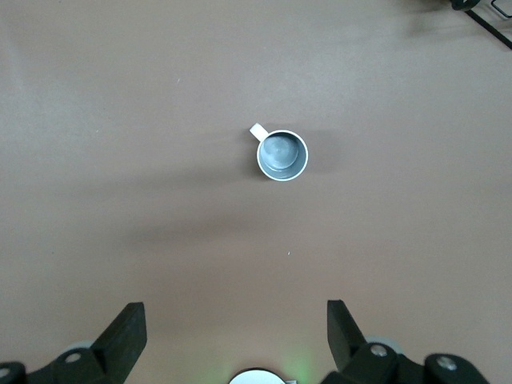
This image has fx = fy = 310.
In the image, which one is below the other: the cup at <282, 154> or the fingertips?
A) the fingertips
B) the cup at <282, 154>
A)
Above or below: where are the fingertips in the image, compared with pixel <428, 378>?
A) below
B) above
B)
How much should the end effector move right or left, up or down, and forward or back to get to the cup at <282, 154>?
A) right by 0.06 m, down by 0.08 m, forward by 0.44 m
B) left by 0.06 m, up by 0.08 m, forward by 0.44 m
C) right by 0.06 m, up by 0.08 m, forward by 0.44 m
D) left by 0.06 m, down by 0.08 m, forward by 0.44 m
C)
